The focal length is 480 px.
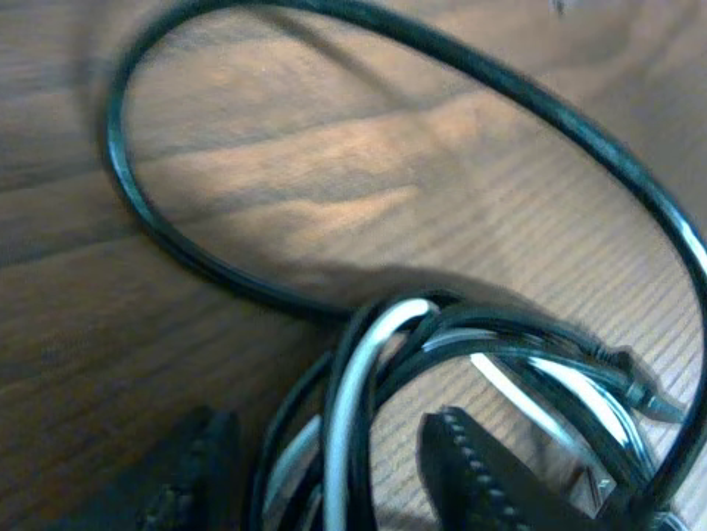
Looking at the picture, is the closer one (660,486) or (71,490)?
(71,490)

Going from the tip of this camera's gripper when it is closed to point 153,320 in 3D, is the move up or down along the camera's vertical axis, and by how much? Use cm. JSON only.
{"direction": "up", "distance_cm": 2.3}

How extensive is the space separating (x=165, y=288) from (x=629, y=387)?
0.135 m

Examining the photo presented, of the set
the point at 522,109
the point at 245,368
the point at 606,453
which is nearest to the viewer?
the point at 245,368

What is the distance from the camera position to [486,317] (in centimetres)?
12.4

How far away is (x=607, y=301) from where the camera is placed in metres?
0.171

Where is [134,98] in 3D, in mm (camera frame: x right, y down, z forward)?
(-47, -36, 100)

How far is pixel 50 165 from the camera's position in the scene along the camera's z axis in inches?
3.54

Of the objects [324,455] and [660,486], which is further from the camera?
[660,486]

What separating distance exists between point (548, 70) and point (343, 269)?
0.116 m

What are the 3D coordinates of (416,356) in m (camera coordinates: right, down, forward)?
(0.014, 0.021, 0.111)

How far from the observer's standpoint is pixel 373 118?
132mm

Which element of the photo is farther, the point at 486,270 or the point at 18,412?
the point at 486,270

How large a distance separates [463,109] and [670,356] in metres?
0.123

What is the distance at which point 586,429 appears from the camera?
5.25 inches

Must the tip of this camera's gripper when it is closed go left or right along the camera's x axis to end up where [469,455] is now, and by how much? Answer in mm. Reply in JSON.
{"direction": "right", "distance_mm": 24}

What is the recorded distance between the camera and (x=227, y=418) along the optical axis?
96mm

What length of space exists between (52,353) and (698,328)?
8.85 inches

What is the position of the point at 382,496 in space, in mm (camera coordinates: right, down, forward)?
(7, 56, 115)

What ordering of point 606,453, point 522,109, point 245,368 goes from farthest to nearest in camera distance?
point 522,109, point 606,453, point 245,368

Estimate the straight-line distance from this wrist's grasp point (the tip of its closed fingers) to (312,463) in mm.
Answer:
11

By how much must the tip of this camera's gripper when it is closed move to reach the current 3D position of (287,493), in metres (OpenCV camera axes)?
(-0.008, 0.014, 0.005)

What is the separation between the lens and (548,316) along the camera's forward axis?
155mm

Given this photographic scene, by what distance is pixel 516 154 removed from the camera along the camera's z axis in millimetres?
159

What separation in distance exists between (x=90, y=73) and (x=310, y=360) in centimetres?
7.8

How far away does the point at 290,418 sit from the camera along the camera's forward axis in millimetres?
105

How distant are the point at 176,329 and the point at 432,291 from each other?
68 millimetres
